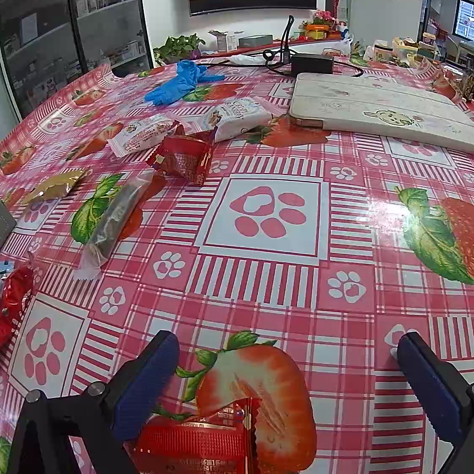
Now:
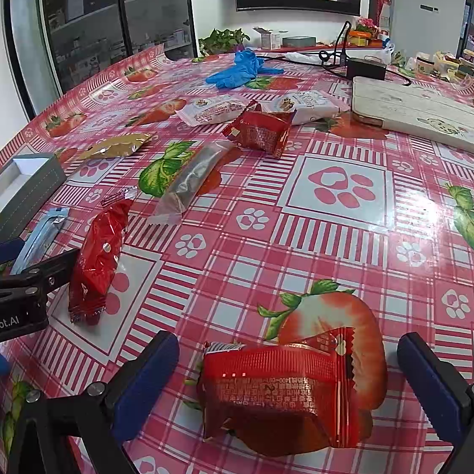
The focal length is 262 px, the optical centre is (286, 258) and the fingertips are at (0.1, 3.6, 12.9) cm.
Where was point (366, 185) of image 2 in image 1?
[296, 206]
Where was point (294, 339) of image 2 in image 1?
[210, 403]
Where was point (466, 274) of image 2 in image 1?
[417, 301]
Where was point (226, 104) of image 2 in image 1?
[154, 126]
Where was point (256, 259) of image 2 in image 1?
[172, 312]
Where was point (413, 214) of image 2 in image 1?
[351, 234]
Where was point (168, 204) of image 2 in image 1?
[89, 257]
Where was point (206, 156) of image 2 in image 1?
[126, 195]
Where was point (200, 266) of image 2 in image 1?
[120, 324]
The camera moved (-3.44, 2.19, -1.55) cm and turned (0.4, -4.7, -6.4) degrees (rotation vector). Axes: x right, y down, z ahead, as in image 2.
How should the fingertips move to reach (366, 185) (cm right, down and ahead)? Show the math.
Match in image 1: (296, 206)
Lens distortion: too large to triangulate
Depth by eye ≈ 17.9 cm
Right of the camera ≈ 5.8 cm
Down from the camera ≈ -5.3 cm
Offset = (right, down, depth) - fingertips = (5.8, -5.3, 17.9) - (0.1, 3.6, 12.9) = (5.7, -8.9, 5.0) cm
Between the fingers? no
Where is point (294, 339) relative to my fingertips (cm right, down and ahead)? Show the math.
Match in image 1: (210, 403)
Lens distortion: too large to triangulate
Depth by eye ≈ 11.6 cm
Right of the camera = (x - centre x) × depth / focal length = (294 - 286) × 11.6 / 262 = 0.4 cm
Down from the camera = (y - centre y) × depth / focal length = (339 - 258) × 11.6 / 262 = 3.6 cm
Offset = (right, down, depth) - fingertips = (0.4, 3.6, 11.6) - (0.1, 3.6, 12.9) = (0.3, 0.0, -1.3) cm
Between the fingers? yes
